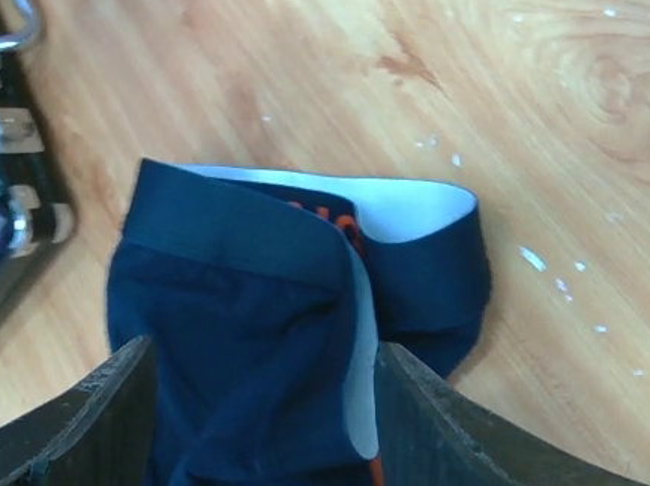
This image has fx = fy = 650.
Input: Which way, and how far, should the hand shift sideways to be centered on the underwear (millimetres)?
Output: My estimate is 6 mm to the right.
